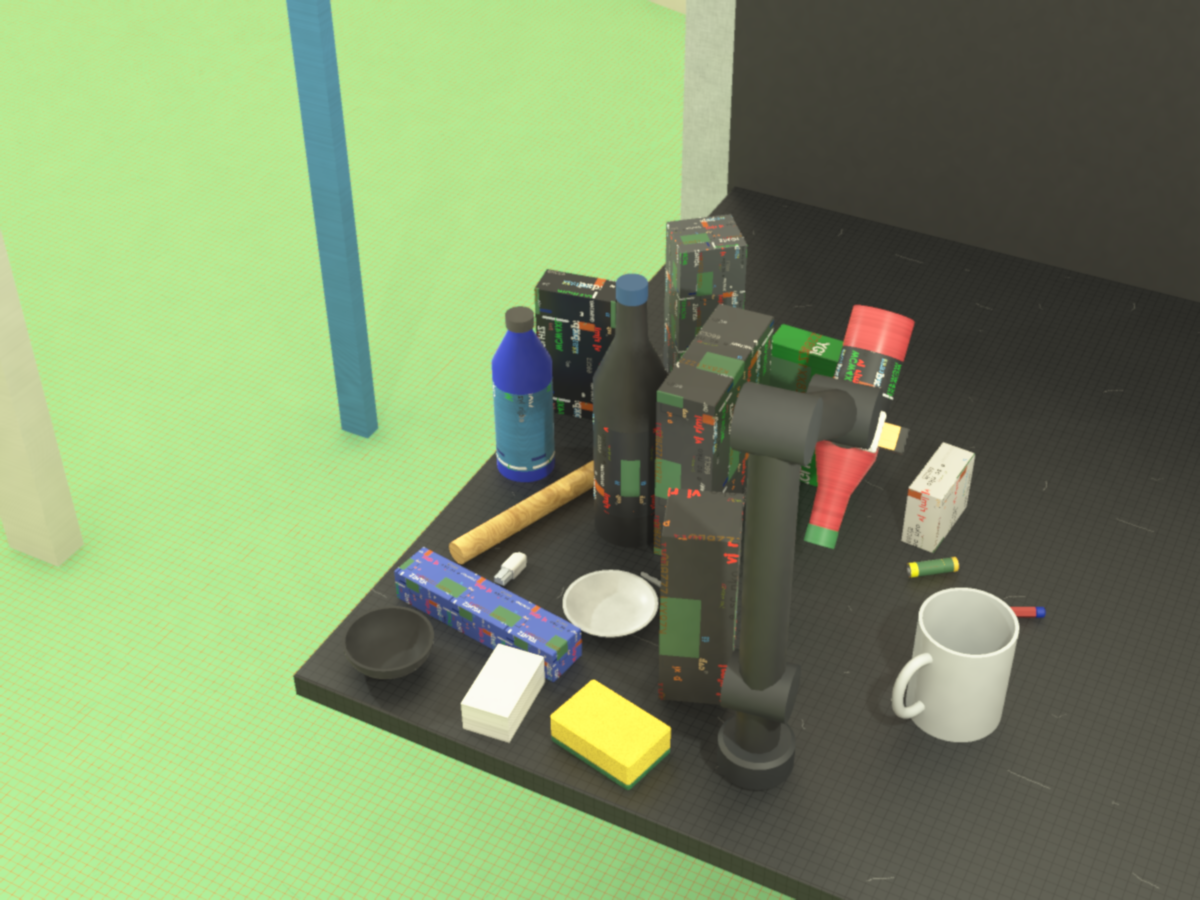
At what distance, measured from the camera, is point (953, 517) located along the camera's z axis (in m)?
1.772

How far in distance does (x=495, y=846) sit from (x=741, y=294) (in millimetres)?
1021

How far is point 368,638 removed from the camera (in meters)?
1.647

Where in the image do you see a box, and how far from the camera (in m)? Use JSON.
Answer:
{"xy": [937, 497], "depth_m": 1.706}

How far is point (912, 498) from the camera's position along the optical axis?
5.656ft

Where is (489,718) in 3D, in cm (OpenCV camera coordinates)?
(-10.0, 24.3, 154.5)

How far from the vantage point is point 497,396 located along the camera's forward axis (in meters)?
1.787

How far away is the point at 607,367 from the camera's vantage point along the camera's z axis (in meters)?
1.646

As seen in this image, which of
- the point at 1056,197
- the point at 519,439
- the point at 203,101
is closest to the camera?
the point at 519,439

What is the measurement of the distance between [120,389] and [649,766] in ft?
7.018

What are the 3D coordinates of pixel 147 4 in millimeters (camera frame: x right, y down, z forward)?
(-1269, -1249, 4782)

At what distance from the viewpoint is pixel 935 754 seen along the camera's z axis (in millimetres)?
1540

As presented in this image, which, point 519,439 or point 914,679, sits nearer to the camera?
point 914,679

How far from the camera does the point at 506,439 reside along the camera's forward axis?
1.813m

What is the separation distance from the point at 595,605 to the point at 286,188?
8.288ft

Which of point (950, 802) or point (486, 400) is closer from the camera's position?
point (950, 802)

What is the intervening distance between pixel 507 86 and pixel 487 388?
50.97 inches

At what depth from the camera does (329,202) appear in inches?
115.32
